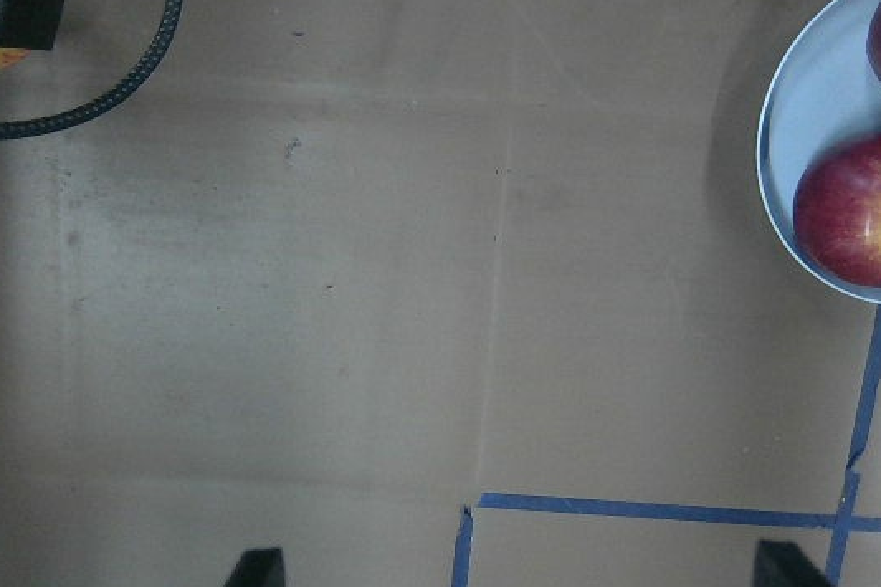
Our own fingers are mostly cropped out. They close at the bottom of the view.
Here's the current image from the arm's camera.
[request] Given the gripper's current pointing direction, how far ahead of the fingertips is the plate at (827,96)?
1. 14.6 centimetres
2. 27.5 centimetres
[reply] 2
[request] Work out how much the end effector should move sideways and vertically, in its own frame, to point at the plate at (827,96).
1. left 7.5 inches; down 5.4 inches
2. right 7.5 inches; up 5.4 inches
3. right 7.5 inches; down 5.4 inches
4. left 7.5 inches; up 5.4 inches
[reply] 2
